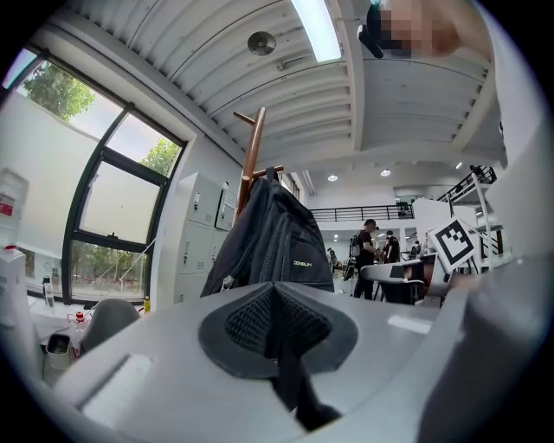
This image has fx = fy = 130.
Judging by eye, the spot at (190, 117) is 1.22 meters from the camera.
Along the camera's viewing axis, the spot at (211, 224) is 1.21 meters out.
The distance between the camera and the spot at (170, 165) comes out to 1.40 meters.
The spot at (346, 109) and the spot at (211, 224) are 2.10 meters apart.
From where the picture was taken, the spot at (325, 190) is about 6.25 meters away.
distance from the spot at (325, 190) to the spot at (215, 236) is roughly 6.12 meters
